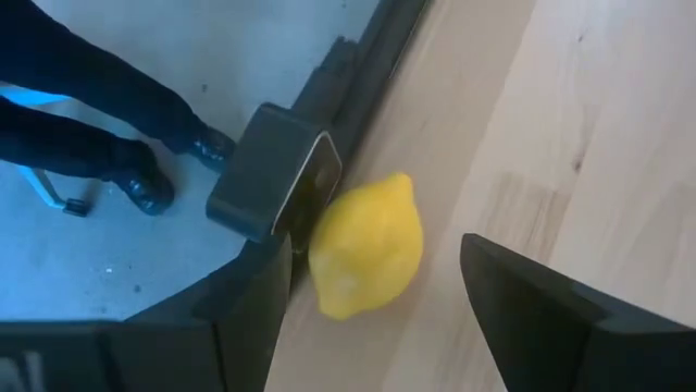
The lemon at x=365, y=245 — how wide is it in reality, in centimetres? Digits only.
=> 4.6
